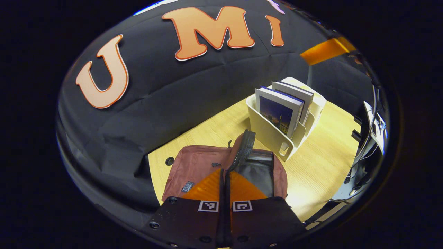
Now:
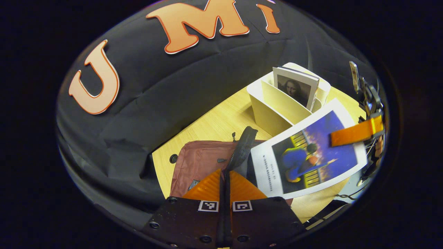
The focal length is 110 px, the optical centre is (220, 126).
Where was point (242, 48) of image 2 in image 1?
[245, 61]
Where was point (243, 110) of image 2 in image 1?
[240, 120]
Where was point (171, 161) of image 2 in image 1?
[166, 163]
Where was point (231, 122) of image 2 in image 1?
[228, 131]
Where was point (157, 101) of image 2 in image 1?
[161, 104]
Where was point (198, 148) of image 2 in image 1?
[195, 152]
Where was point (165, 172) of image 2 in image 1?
[160, 174]
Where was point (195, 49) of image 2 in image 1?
[203, 59]
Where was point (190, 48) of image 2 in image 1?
[198, 57]
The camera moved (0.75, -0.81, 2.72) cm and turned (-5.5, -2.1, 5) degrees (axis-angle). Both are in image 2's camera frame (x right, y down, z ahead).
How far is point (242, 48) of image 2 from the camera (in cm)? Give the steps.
Match in image 1: (245, 61)
Lens distortion: too large to triangulate
Depth by eye: about 36.4 cm
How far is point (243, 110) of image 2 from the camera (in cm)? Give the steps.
Match in image 1: (240, 120)
Lens distortion: small
Without the rotation = (240, 120) rotated by (5.5, 2.1, -5) degrees = (243, 107)
Disparity in y = 107 - 110 = -3 px, too small to triangulate
Depth by eye: about 52.7 cm
